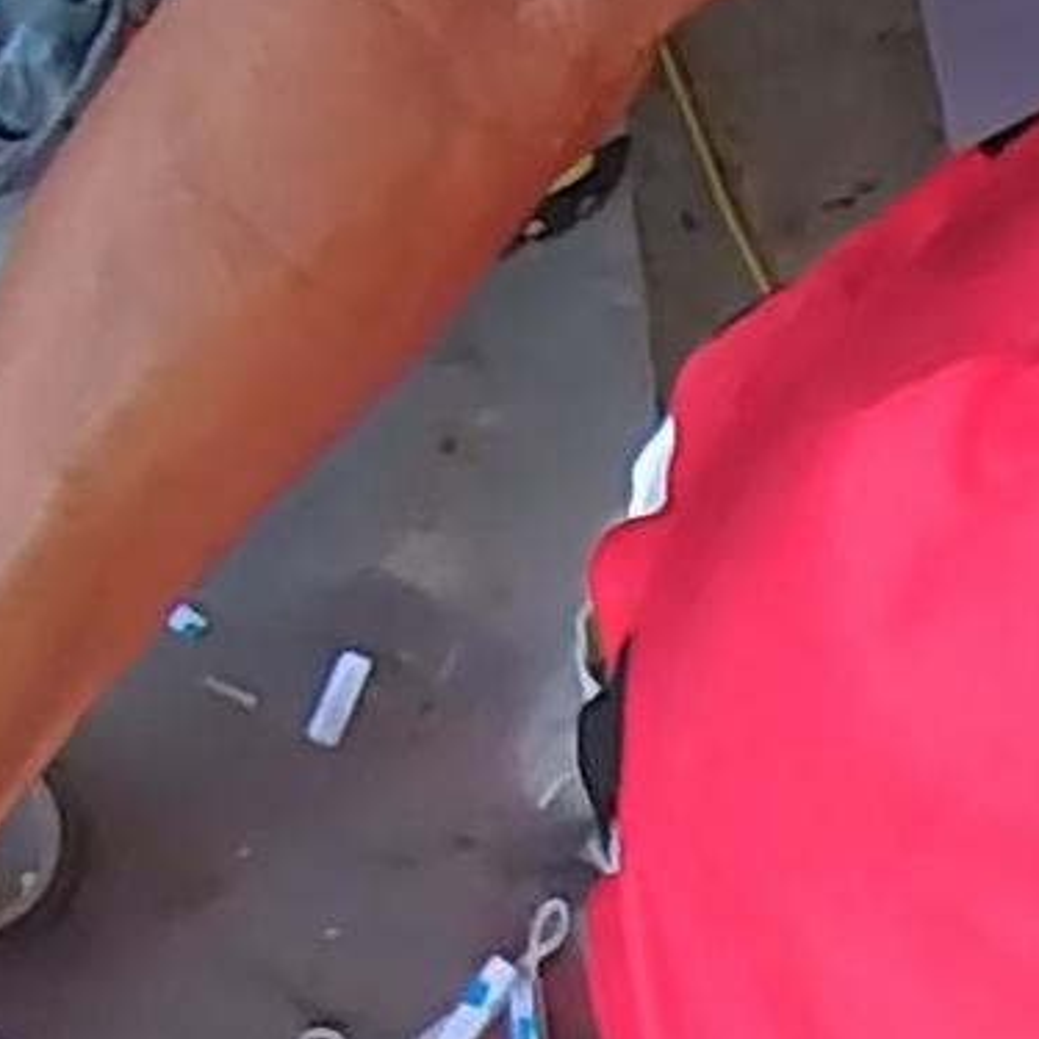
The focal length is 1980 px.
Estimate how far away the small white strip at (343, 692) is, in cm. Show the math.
Opposite edges: (360, 651), (318, 745)
True size ~ 2.7 cm
Size in the image = sqrt((360 - 318)**2 + (745 - 651)**2) = 103 px
Depth = focal length * true size / size in the image = 1980 * 2.7 / 103 = 51.9 cm
